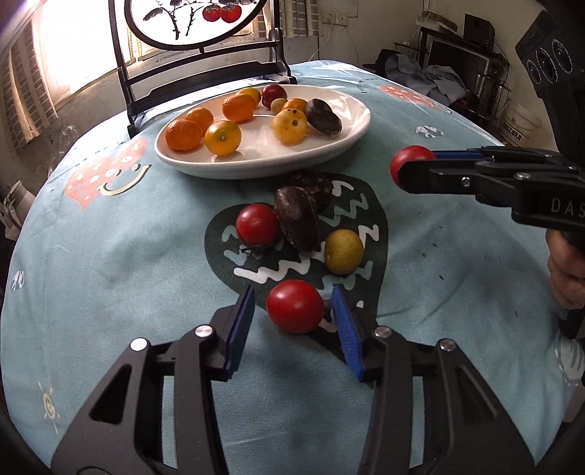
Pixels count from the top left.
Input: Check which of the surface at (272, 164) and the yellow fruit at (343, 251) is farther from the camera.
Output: The surface at (272, 164).
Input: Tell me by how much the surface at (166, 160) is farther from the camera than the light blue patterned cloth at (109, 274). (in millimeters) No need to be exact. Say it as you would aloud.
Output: Thirty-two millimetres.
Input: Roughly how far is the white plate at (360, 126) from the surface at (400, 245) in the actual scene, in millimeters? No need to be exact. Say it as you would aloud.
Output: One hundred twenty-four millimetres.
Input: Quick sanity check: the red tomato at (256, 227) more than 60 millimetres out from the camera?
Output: Yes.
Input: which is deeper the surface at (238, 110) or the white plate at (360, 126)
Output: The surface at (238, 110).
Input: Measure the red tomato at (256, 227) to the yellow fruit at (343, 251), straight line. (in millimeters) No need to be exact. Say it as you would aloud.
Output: Fifty-five millimetres.
